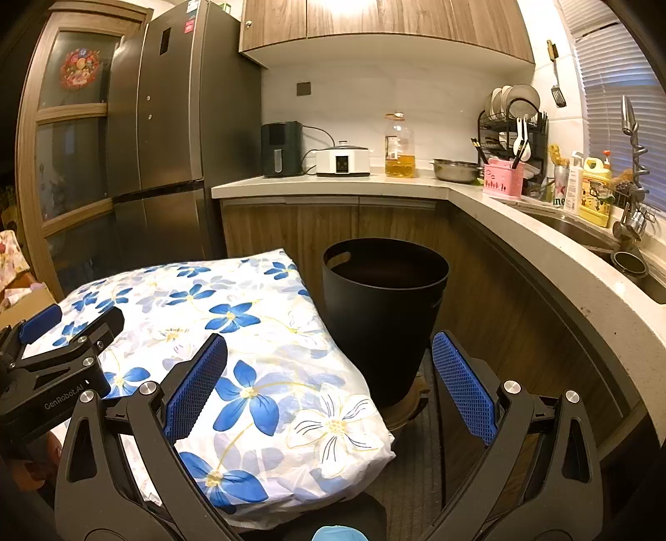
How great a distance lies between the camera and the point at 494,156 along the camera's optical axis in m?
1.069

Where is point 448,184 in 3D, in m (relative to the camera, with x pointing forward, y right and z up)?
(1.002, 0.529, 0.359)

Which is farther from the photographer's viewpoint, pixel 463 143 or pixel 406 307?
pixel 463 143

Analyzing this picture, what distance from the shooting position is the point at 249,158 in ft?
4.263

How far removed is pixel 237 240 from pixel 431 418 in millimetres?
1128

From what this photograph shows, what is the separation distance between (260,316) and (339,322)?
5.13 inches

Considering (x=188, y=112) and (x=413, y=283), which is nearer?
(x=413, y=283)

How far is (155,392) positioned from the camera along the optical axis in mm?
62

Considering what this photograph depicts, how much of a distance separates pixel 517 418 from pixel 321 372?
0.265 meters

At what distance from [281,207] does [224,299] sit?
0.635 meters

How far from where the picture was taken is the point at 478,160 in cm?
122.7

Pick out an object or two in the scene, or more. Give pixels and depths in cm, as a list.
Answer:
- black round trash bin (385, 316): 35.1 cm
- air fryer (281, 149): 118.5 cm
- oil bottle (400, 146): 111.4 cm
- curved stone counter (541, 246): 27.4 cm

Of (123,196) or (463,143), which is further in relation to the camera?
(463,143)

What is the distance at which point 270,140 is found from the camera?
118.4 cm

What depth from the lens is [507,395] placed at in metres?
0.060

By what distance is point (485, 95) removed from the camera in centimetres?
104.8

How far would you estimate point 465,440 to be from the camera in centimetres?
47.1

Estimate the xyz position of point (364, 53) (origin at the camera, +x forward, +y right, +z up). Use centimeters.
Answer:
(104.2, 19.4, 118.8)
